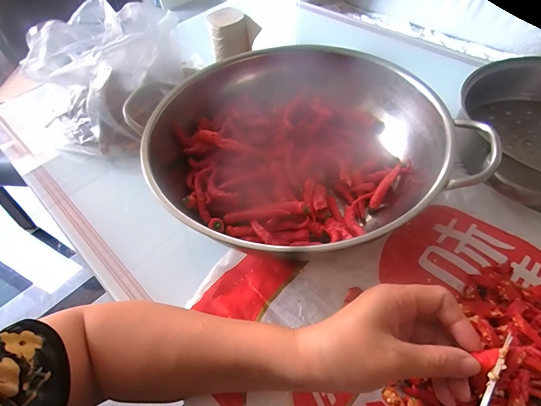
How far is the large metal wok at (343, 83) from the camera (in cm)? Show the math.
Edge pixels: (168, 207), (489, 124)
Physical size: about 45.1 cm
Apparent size = sqrt((489 - 168)^2 + (207 - 124)^2) = 332 px
Focal length: about 330 px
Depth = focal length * physical size / apparent size = 330 * 45.1 / 332 = 44.8 cm
